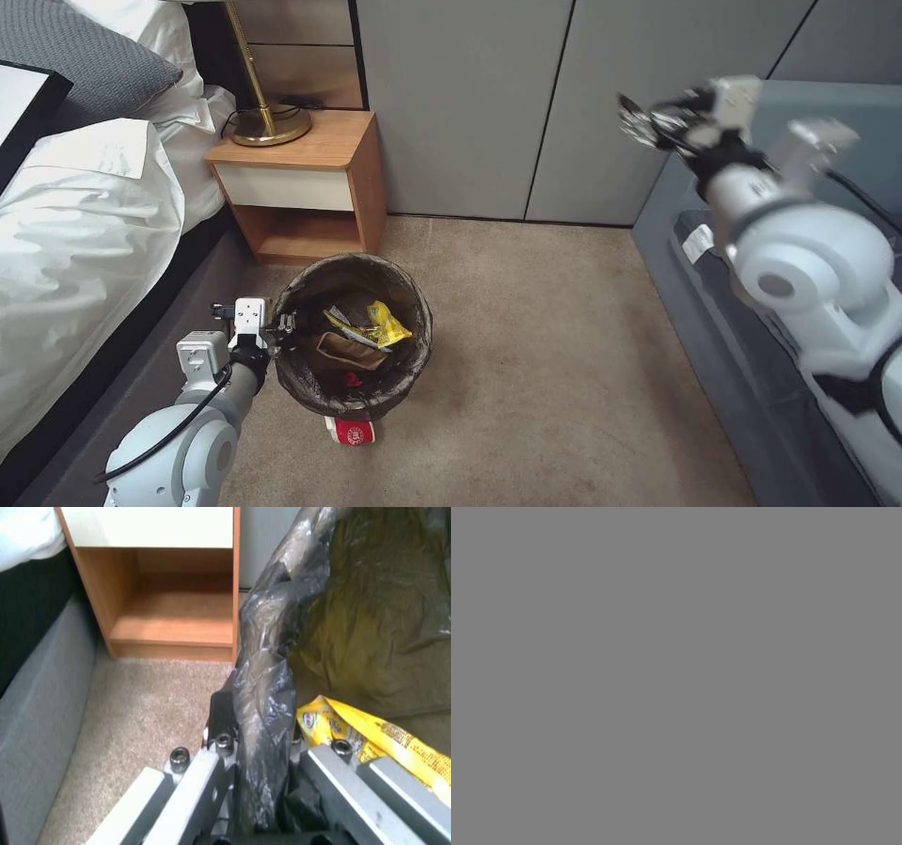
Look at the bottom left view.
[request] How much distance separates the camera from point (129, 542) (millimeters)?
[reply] 492 millimeters
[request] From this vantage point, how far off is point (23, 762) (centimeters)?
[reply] 45 centimeters
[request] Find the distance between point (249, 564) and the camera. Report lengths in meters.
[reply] 0.83 meters
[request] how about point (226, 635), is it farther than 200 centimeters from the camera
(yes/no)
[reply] No
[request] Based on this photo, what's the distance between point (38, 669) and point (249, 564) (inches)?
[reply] 26 inches
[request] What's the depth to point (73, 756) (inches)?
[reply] 23 inches
